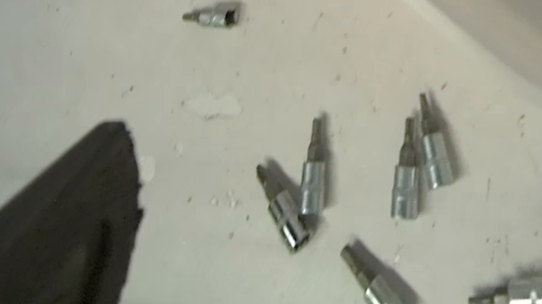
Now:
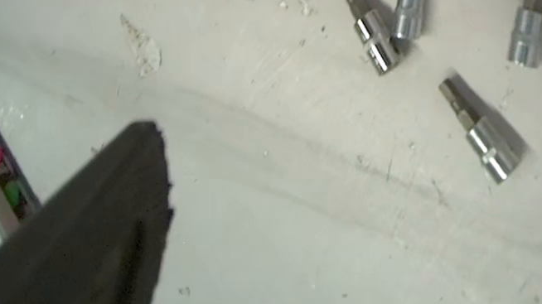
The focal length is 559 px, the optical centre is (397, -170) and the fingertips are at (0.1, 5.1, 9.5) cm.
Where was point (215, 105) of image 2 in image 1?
out of view
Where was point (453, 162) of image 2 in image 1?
out of view
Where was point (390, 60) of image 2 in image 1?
[299, 237]
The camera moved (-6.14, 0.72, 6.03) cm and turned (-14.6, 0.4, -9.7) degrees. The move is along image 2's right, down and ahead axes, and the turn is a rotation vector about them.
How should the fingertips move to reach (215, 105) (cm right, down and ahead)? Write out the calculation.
Same point in image 1: out of view, so can't triangulate
Depth ≈ 23.3 cm
Right of the camera ≈ -7.6 cm
Down from the camera ≈ 10.7 cm
From the fingertips = (right, down, depth) - fingertips = (-7.6, 10.7, 23.3) - (0.1, 5.1, 9.5) = (-7.7, 5.6, 13.8) cm
Between the fingers? no
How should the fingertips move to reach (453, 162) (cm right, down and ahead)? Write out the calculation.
Same point in image 1: out of view, so can't triangulate
Depth ≈ 19.8 cm
Right of the camera ≈ 2.0 cm
Down from the camera ≈ 11.0 cm
From the fingertips = (right, down, depth) - fingertips = (2.0, 11.0, 19.8) - (0.1, 5.1, 9.5) = (1.9, 5.9, 10.3) cm
Between the fingers? no
